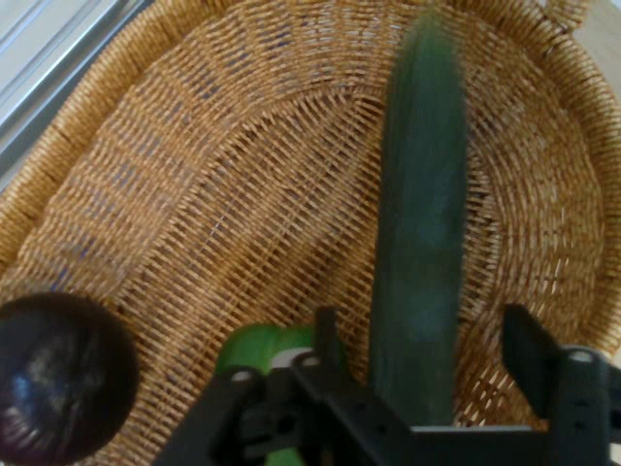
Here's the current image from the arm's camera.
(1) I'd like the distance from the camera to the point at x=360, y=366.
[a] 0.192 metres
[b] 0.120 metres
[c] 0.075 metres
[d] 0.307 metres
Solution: [d] 0.307 metres
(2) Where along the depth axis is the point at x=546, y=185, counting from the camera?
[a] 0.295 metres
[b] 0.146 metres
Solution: [a] 0.295 metres
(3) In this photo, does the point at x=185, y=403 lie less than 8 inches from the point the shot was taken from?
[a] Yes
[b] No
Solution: [b] No
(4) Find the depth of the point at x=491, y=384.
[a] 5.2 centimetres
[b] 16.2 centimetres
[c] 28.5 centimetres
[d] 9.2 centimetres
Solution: [c] 28.5 centimetres
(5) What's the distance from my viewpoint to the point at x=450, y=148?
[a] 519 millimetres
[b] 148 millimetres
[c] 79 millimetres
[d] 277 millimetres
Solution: [d] 277 millimetres
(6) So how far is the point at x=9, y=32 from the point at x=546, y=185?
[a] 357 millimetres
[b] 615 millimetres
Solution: [a] 357 millimetres
